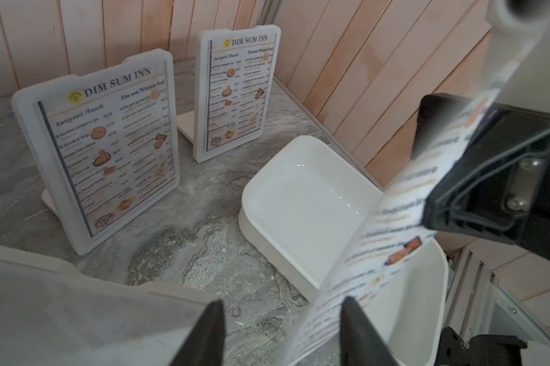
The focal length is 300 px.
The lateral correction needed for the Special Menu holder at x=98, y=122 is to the left.
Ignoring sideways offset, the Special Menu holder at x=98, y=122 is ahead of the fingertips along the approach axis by two hundred thirty-three millimetres.
